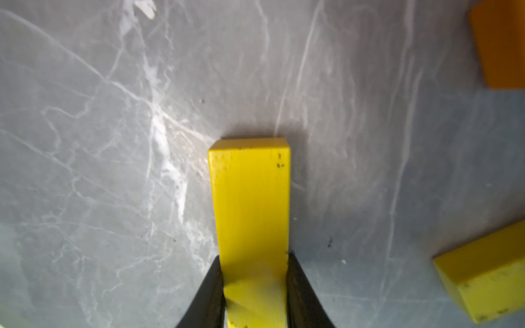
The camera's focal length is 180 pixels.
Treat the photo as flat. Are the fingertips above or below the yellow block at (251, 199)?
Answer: Below.
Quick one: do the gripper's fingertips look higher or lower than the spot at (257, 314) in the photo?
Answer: Higher.
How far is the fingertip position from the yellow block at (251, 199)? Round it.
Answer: Approximately 5 cm.
